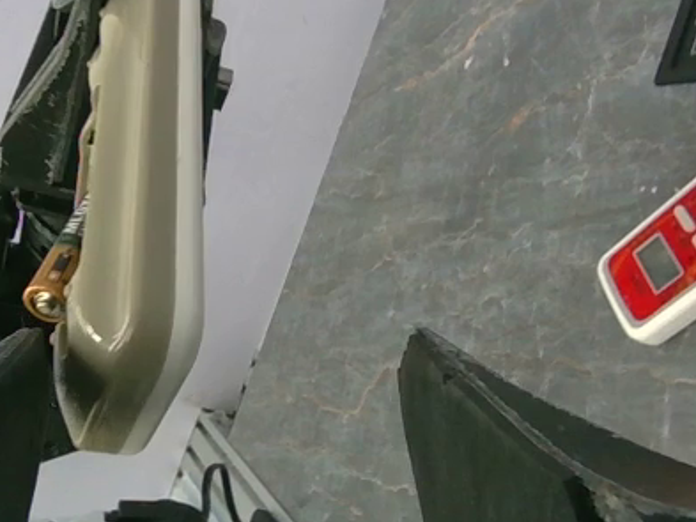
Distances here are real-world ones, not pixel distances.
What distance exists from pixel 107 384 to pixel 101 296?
15 millimetres

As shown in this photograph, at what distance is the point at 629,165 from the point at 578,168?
0.117 ft

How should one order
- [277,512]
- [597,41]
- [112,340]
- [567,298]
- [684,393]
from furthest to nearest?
1. [277,512]
2. [597,41]
3. [567,298]
4. [684,393]
5. [112,340]

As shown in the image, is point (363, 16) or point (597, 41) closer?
point (597, 41)

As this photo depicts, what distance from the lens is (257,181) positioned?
0.822m

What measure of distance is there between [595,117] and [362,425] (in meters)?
0.262

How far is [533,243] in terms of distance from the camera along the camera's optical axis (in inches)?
18.91

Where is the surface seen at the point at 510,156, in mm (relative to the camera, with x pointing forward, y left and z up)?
(524, -104, 69)

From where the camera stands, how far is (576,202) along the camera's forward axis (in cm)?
46.1

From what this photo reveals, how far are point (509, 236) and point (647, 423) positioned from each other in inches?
6.22

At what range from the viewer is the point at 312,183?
85.0cm

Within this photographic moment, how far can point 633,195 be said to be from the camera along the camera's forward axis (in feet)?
1.405

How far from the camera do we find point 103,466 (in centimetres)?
79.5

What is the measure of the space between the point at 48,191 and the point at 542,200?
32.3cm

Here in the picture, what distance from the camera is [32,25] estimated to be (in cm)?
69.4

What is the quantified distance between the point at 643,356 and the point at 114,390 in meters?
0.319

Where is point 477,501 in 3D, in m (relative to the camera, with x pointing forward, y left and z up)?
(0.106, -0.017, -0.032)

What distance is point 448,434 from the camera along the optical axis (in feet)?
0.388

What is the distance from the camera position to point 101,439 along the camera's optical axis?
0.141 metres

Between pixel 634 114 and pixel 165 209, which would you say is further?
pixel 634 114

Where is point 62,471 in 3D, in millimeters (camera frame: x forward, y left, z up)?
(775, 302, -223)

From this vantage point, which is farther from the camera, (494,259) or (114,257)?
(494,259)

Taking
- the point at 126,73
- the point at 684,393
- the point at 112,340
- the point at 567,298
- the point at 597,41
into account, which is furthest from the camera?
the point at 597,41
